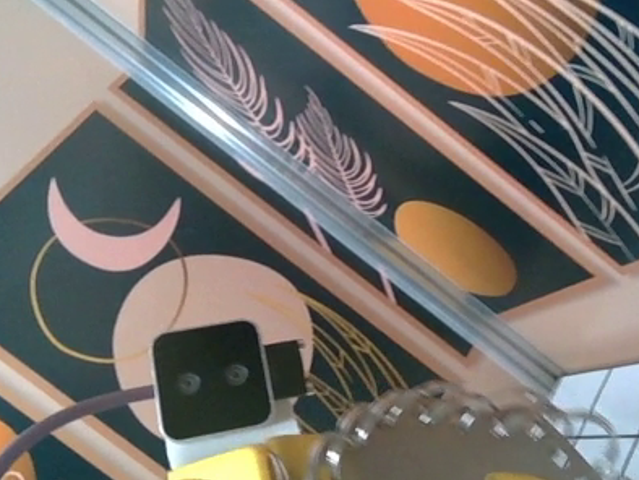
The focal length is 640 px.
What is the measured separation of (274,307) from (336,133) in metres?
0.242

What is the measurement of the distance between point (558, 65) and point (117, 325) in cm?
57.8

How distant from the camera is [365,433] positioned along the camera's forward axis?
0.145m

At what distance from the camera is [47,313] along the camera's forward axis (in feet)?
2.549

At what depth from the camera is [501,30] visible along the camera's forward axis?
1.699 feet

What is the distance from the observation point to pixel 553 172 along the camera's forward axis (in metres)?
0.604

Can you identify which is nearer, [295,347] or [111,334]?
[295,347]

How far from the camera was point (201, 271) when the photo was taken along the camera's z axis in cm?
84.0

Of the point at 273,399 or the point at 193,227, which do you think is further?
the point at 193,227

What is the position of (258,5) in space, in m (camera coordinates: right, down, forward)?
(-0.063, -0.243, 0.681)

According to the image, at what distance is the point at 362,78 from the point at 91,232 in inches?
15.67

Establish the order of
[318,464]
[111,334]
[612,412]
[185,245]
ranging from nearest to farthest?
1. [318,464]
2. [612,412]
3. [111,334]
4. [185,245]

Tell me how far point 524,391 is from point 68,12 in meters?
0.816

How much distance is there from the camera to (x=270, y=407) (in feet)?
0.789

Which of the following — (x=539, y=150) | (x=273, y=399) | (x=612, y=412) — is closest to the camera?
(x=273, y=399)

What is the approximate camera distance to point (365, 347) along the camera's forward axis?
862 millimetres

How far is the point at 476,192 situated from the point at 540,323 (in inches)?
9.44

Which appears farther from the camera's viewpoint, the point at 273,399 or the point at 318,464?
the point at 273,399

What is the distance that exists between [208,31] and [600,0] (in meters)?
0.467

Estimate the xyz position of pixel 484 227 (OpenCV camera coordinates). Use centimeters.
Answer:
(19.2, -1.4, 74.3)

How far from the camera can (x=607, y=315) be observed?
0.724 meters

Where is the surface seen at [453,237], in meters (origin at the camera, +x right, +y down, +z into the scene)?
(0.168, -0.002, 0.800)

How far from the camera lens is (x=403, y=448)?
0.143 metres
